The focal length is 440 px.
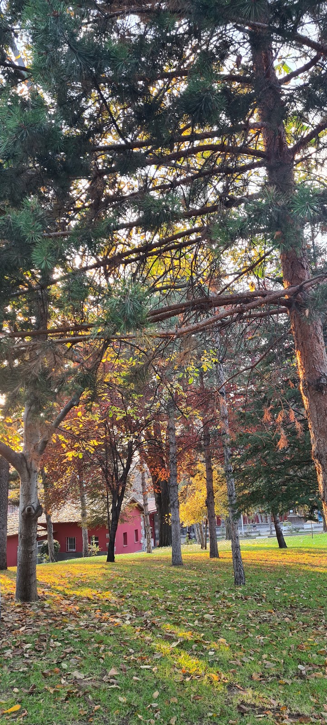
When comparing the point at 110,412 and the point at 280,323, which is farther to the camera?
the point at 110,412

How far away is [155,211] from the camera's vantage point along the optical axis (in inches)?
168

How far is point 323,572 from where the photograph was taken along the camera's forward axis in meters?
12.3

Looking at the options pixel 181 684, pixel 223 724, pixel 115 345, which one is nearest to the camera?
pixel 223 724

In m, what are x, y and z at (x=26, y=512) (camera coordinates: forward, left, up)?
(8.46, 2.60, -2.85)

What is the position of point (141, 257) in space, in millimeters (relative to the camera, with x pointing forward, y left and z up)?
(4863, 238, 1148)

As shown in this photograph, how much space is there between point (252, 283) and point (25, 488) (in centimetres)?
577

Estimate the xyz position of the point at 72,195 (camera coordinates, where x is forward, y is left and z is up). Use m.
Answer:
(5.18, 1.06, 1.94)

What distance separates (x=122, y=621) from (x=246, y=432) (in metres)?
4.80

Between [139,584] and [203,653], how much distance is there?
492 centimetres

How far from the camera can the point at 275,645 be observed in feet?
20.7

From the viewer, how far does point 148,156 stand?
491 cm

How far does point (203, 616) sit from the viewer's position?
7613 millimetres

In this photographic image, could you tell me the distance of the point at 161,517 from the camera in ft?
80.7

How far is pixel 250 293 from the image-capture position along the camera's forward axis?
14.6 ft

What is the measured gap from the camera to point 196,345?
16.2 feet

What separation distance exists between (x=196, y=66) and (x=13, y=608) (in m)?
8.30

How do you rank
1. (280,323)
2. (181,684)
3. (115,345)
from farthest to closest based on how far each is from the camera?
(280,323) → (115,345) → (181,684)

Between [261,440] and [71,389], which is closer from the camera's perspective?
[71,389]

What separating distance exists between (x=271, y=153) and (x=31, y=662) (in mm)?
6416

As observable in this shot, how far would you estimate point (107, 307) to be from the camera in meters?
3.39

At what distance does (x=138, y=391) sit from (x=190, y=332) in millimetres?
1008
